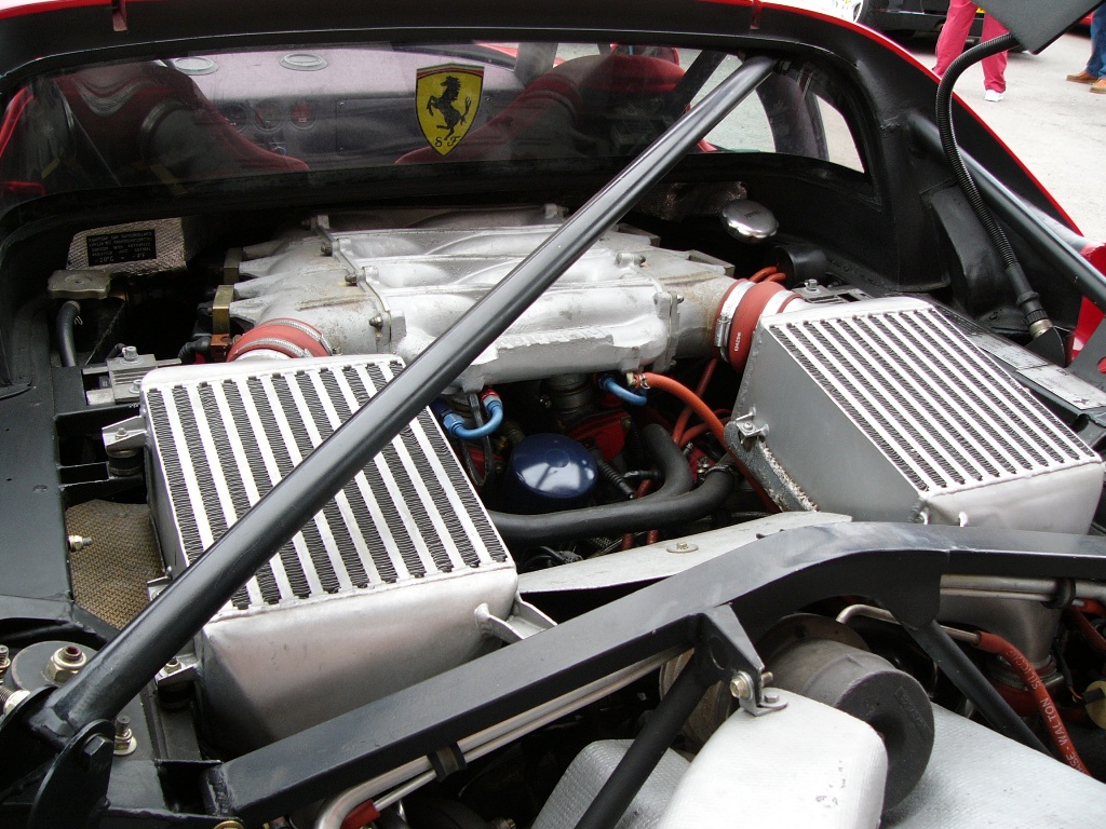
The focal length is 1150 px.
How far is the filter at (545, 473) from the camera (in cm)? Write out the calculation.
Endpoints: (505, 474), (598, 474)
Actual size ≈ 10.2 cm
Size in the image = 598 - 505 = 93 px
Distance from the camera = focal length * actual size / size in the image = 1150 * 10.2 / 93 = 126.1 cm
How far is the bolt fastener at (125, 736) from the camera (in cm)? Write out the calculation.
Endpoints: (126, 716), (124, 756)
Actual size ≈ 2.7 cm
Size in the image = sqrt((126 - 124)^2 + (756 - 716)^2) = 40 px
Distance from the camera = focal length * actual size / size in the image = 1150 * 2.7 / 40 = 77.6 cm
